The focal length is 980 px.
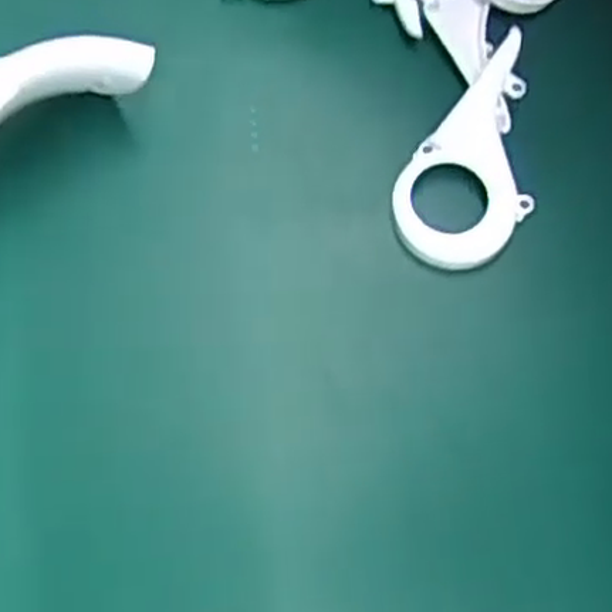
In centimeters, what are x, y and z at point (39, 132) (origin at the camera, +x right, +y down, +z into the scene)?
(-9.5, -6.2, 35.2)

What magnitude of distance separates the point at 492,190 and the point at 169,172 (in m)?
0.12

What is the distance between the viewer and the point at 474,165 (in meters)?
0.36

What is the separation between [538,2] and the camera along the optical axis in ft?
1.26

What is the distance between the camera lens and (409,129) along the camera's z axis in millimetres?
377

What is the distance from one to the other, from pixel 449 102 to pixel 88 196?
0.456 ft

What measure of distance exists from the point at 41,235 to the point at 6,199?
0.02 meters

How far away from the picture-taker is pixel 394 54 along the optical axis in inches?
14.90

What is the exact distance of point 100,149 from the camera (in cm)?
36.0

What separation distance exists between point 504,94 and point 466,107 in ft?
0.05

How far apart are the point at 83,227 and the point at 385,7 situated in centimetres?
14.3

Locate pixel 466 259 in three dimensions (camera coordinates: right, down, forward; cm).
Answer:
(5.7, -1.7, 35.0)

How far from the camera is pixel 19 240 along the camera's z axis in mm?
353

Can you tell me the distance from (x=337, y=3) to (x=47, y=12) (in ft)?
0.39

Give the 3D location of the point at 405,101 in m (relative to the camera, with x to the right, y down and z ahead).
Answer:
(0.038, -0.078, 0.376)

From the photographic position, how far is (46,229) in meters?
0.35

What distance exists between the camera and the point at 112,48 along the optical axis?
13.03 inches

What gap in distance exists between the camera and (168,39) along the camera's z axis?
0.38 meters
